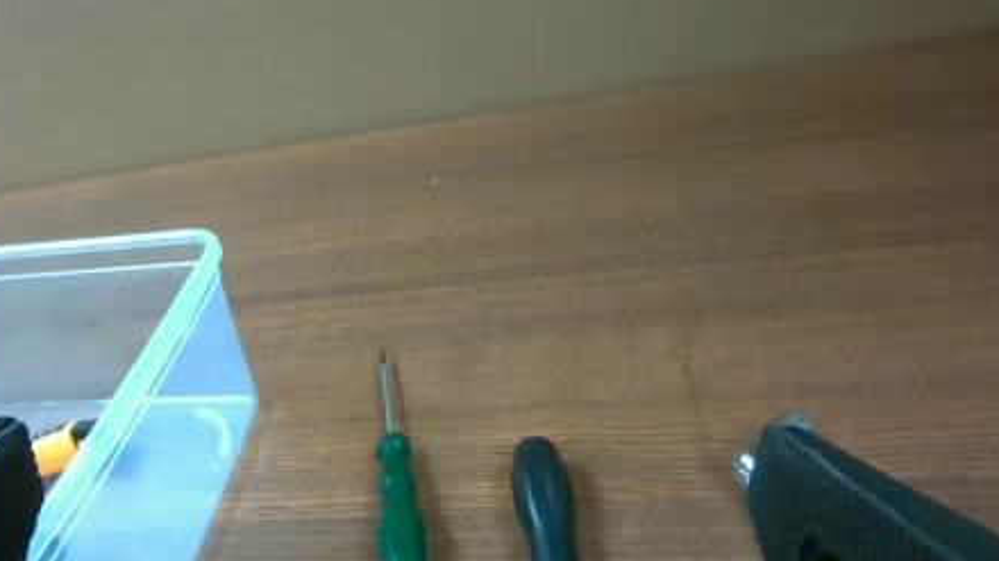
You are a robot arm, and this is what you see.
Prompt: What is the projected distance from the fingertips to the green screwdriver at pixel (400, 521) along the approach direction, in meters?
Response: 0.133 m.

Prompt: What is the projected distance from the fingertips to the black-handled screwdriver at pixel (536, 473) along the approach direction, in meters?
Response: 0.143 m.

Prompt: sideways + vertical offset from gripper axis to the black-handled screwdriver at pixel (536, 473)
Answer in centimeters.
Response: Right 5.3 cm / down 14.9 cm.

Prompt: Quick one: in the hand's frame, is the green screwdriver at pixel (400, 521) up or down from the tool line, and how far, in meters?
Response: Down 0.163 m.

